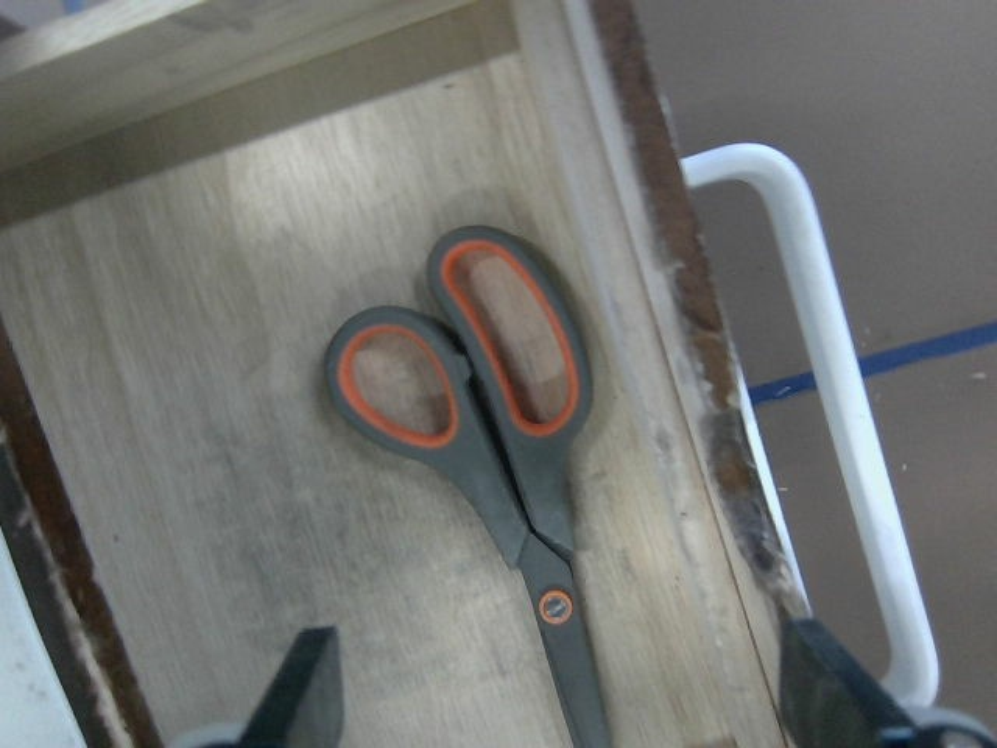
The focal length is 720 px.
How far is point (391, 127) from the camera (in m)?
0.224
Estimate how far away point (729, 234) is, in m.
0.337
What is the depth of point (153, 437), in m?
0.236
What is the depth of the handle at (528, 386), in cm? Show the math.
True span ≈ 3.3 cm
Edge pixels: (488, 403), (586, 362)
Span in the image = √((586 − 488)² + (403 − 362)²) = 106 px
Depth = focal length × true span ÷ span in the image = 720 × 3.3 ÷ 106 = 22.4 cm
